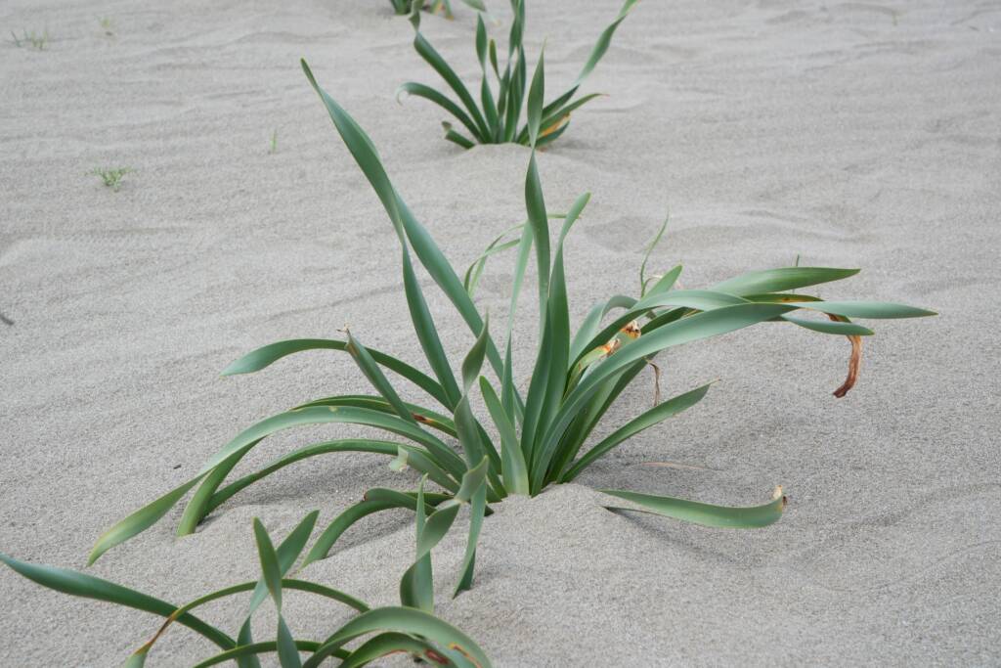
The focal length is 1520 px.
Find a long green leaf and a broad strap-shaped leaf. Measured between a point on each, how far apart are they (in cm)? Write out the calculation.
Long green leaf: pixel (652, 347), depth ≈ 109.0 cm
Broad strap-shaped leaf: pixel (404, 216), depth ≈ 112.4 cm
Gap across the image ≈ 20.4 cm
Depth gap = 112.4 - 109.0 = 3.4 cm
Total distance = √(gap across the image² + depth gap²) = √(20.4² + 3.4²) = 20.7 cm
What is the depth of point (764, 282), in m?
1.156
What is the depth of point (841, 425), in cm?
134.3
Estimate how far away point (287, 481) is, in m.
1.282
